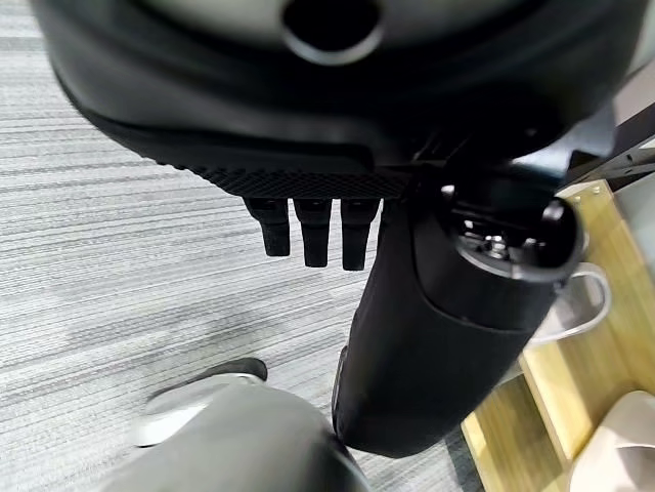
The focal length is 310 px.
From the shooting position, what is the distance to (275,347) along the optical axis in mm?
561

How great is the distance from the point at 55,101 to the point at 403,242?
2.345ft

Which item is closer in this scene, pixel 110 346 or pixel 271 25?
pixel 271 25

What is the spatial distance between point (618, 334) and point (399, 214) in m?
0.614

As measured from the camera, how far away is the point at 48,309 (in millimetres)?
463

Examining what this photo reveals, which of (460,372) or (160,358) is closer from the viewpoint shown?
(460,372)

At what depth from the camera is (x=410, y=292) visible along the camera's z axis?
6.5 centimetres

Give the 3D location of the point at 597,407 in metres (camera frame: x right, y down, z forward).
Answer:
(0.357, 0.210, 0.435)

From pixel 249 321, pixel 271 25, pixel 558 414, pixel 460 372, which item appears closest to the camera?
pixel 271 25

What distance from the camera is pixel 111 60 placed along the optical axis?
4.5 cm

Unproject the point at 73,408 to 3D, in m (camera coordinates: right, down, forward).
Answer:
(-0.398, 0.221, 0.454)

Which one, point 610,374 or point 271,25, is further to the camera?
point 610,374

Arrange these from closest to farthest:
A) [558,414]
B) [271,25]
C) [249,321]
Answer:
[271,25], [558,414], [249,321]

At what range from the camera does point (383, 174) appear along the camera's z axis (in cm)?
6.8

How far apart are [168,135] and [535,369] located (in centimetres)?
48.2

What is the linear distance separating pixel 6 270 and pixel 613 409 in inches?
34.41

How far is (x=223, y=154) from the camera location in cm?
6.0

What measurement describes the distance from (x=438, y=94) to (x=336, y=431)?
119mm

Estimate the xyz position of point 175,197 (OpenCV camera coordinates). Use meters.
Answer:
(-0.298, -0.108, 0.552)

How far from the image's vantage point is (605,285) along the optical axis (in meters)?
0.477

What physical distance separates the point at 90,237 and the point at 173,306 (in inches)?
6.66

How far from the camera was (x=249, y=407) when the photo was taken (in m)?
0.180

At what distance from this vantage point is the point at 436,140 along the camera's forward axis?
57 millimetres
